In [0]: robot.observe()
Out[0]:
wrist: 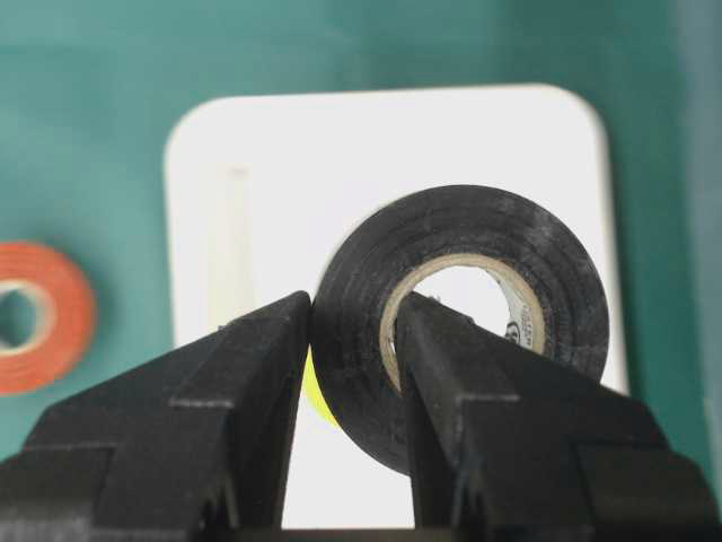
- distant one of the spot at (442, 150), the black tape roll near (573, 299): The spot at (442, 150).
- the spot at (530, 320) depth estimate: 15.5 centimetres.
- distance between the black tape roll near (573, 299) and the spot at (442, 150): 26.4 centimetres.
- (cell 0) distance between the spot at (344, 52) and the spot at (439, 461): 30.7 centimetres.
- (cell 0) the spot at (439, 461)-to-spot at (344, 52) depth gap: 26.6 centimetres.
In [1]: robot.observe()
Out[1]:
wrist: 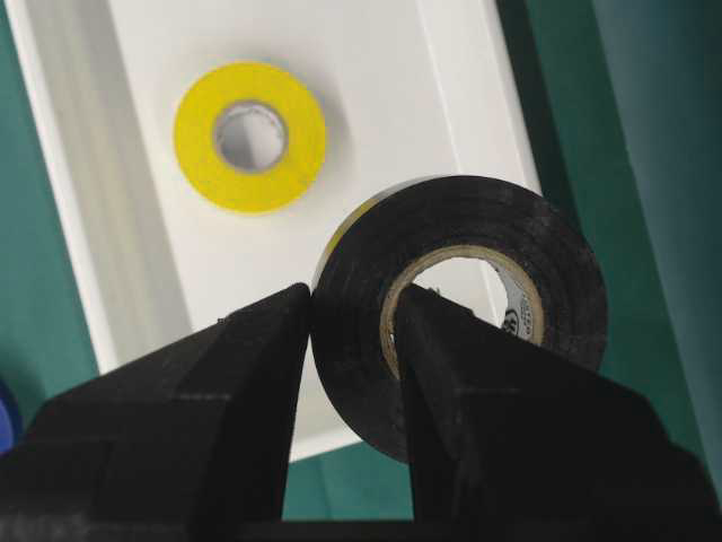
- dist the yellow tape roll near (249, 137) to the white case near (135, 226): 7.2 centimetres.
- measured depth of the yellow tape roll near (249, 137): 36.7 centimetres.
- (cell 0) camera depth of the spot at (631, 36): 42.6 centimetres.
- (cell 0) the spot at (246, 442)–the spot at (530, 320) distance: 7.6 centimetres.
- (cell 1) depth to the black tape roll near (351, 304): 15.0 centimetres.
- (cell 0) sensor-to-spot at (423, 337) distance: 12.0 centimetres.
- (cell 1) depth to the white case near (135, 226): 36.3 centimetres.
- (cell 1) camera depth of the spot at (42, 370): 35.9 centimetres.
